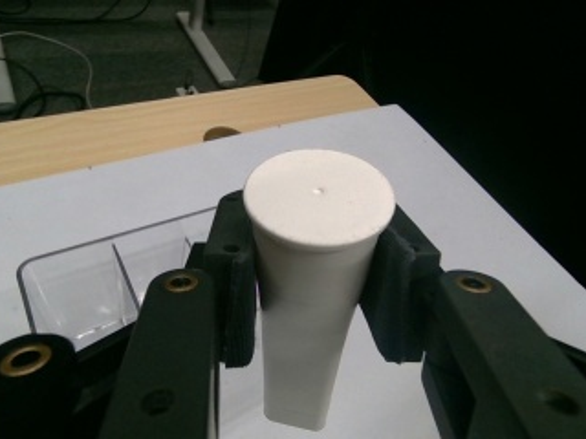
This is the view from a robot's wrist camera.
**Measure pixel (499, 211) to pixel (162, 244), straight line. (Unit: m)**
0.391

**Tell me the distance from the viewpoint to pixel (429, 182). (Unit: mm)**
457

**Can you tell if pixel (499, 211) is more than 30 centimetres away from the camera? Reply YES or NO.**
YES.

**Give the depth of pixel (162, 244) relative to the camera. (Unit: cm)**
21.8

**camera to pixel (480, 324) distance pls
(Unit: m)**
0.065

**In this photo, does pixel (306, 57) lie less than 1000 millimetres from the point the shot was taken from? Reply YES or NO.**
NO.

